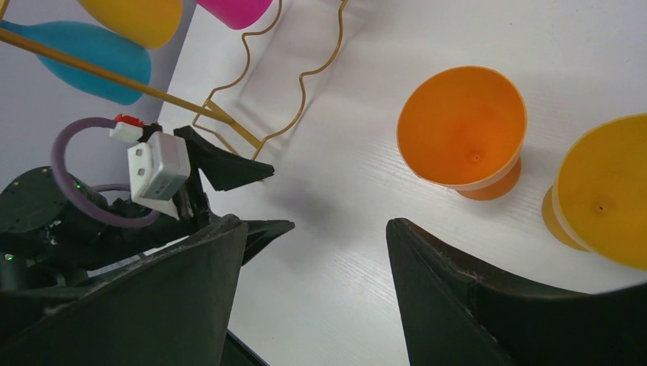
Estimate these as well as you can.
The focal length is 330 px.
To bring the orange bowl near (461, 123) over to the yellow bowl near (593, 211), does the robot need to move it down or up in the image?
A) up
B) down
-> B
quick one: does the orange bowl near (461, 123) move right or left to get to the yellow bowl near (593, 211)?
A) left
B) right
-> B
Would 3.6 in of travel straight ahead put the fingertips further forward than the yellow bowl near (593, 211)?
A) Yes
B) No
-> A
